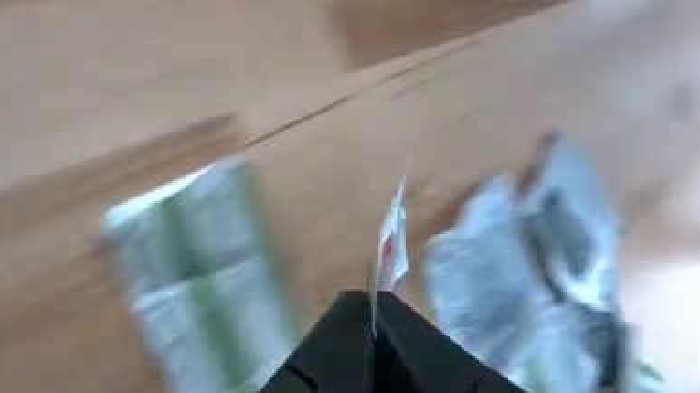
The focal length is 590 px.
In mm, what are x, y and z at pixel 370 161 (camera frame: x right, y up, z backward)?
(5, 9, -161)

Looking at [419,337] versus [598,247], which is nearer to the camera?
[419,337]

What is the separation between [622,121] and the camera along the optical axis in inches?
10.50

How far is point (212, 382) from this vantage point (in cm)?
12.1

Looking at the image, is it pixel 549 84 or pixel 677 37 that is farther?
pixel 677 37

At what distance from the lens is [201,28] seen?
130mm

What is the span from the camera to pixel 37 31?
0.11m

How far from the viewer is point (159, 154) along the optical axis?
0.12m

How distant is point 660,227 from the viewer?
0.28 m

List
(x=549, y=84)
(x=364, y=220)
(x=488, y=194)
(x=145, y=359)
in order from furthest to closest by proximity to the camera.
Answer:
(x=549, y=84), (x=488, y=194), (x=364, y=220), (x=145, y=359)

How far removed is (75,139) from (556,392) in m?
0.17

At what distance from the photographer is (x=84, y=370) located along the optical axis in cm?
10.5

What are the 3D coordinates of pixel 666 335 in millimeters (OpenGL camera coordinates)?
(144, -64, -278)

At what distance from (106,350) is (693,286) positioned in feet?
0.96

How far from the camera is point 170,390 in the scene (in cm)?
11.6

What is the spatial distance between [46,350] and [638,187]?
250 mm

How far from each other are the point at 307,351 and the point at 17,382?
0.06 meters
